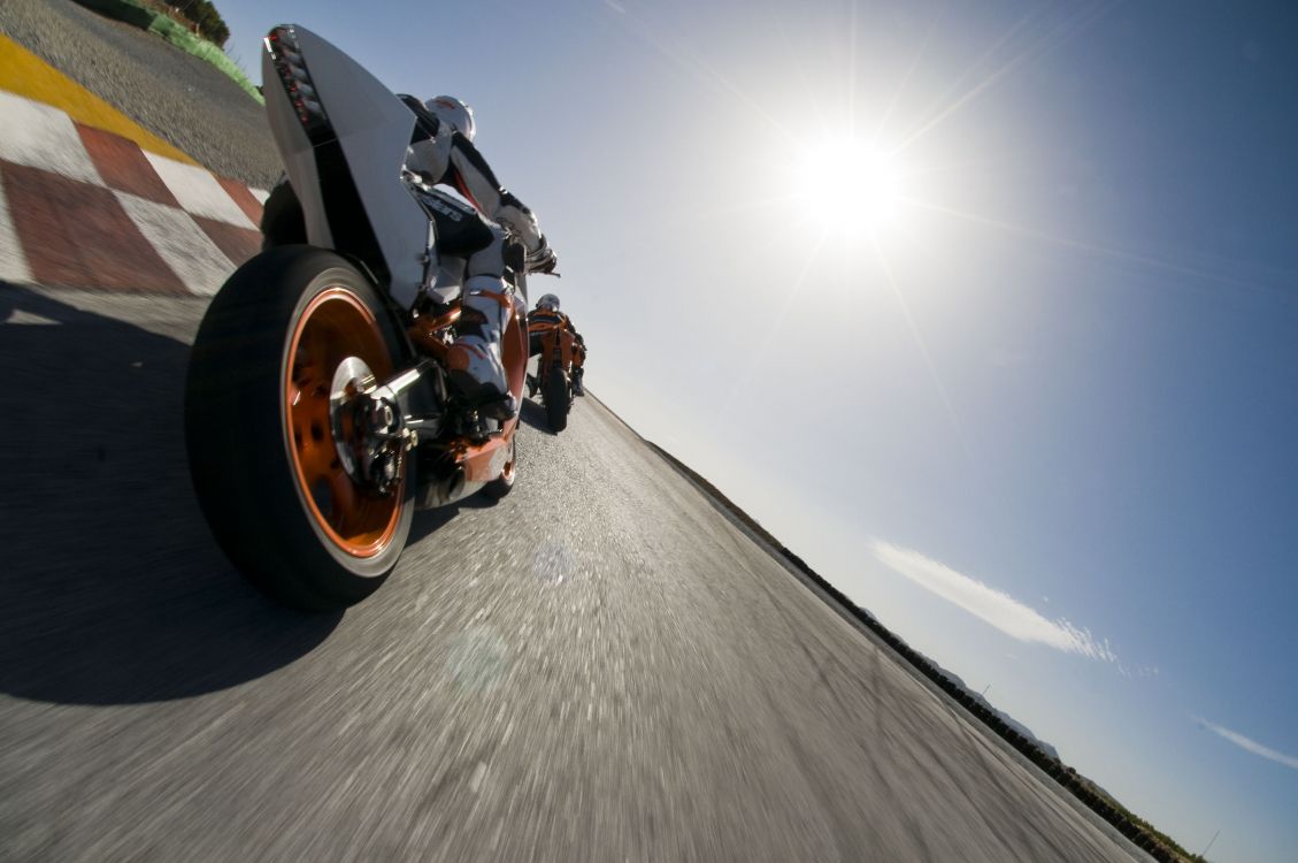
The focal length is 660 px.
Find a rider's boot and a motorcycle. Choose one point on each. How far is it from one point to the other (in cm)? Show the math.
Rider's boot: pixel (483, 349), depth ≈ 163.9 cm
Motorcycle: pixel (340, 352), depth ≈ 135.5 cm
Offset across the image ≈ 22.5 cm
Depth offset = 163.9 − 135.5 = 28.4 cm
Straight-line distance = √(offset across the image² + depth offset²) = √(22.5² + 28.4²) = 36.2 cm
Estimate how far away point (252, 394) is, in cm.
94.4
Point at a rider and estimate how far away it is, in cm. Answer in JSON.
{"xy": [474, 246], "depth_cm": 181.3}
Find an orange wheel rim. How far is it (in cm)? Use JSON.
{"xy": [315, 425], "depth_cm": 124.6}
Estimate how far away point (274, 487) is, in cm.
91.8
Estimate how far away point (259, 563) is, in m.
0.941
